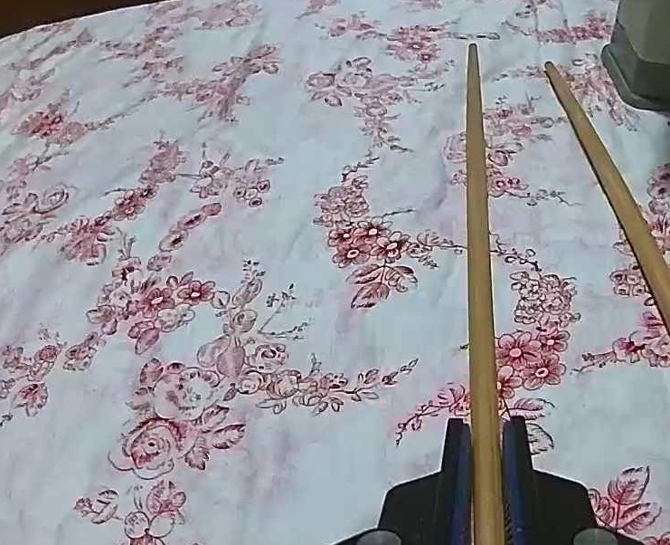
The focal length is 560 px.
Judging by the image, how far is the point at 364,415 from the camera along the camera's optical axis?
0.136 metres

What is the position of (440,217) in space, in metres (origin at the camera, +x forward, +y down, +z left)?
(0.178, -0.018, -0.034)

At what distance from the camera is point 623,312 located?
0.477 feet

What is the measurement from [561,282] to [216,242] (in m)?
0.110

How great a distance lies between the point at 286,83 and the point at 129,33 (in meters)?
0.148

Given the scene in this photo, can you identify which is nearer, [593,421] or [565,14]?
[593,421]

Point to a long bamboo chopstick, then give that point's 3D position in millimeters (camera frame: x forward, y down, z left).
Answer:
[480,286], at (154, 4, -41)

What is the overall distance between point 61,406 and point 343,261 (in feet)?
0.319

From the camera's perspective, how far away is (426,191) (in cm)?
18.7

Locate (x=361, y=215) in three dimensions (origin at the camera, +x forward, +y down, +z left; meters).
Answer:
(0.183, -0.019, -0.008)

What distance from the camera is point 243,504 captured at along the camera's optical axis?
0.124 metres

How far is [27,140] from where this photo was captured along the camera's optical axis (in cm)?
24.7

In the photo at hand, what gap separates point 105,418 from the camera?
144 millimetres

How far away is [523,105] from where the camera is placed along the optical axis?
0.719 ft

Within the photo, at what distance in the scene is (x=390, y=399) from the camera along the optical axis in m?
0.138

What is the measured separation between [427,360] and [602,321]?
52 mm

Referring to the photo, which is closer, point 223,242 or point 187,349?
point 187,349

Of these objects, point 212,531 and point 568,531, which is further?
point 212,531
